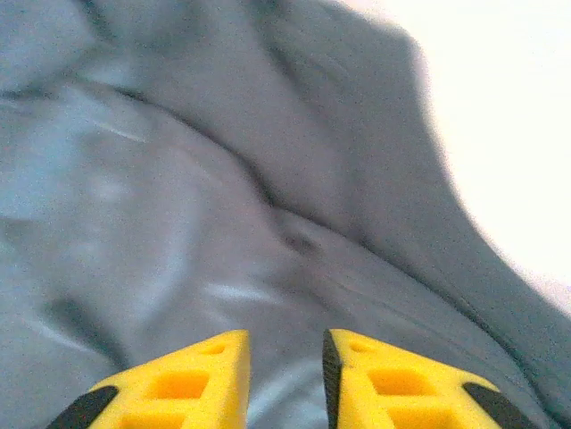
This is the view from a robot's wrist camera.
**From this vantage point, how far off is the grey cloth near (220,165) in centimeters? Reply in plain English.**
The grey cloth near (220,165) sits about 20.5 centimetres away.

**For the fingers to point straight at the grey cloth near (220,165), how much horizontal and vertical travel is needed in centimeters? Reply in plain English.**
Go 3.8 centimetres left and 0.8 centimetres up.

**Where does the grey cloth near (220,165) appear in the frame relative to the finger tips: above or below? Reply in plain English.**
The grey cloth near (220,165) appears above the finger tips in the frame.

